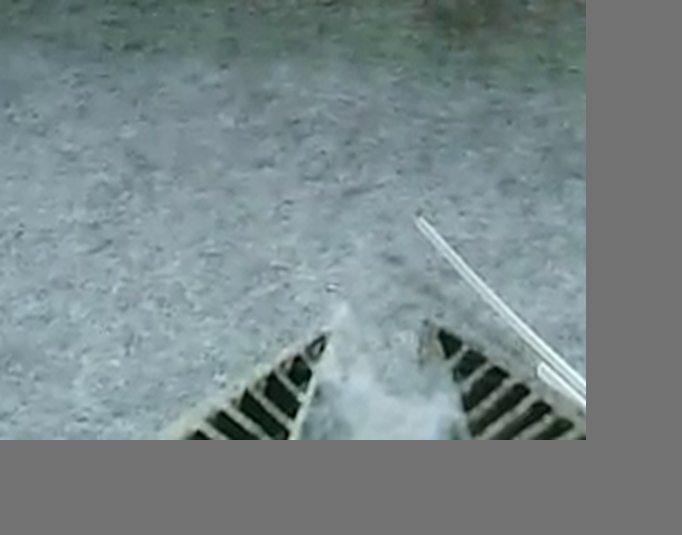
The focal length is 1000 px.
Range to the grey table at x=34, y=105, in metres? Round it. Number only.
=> 0.33
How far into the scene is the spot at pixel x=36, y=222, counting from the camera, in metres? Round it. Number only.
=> 0.29
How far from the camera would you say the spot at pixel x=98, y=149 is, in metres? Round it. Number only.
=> 0.31
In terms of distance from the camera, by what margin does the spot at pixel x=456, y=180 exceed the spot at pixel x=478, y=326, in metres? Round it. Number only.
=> 0.04
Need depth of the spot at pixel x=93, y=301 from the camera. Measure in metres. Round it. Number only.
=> 0.27
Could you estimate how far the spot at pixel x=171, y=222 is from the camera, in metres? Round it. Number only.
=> 0.29
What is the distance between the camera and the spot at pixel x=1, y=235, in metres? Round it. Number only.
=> 0.29
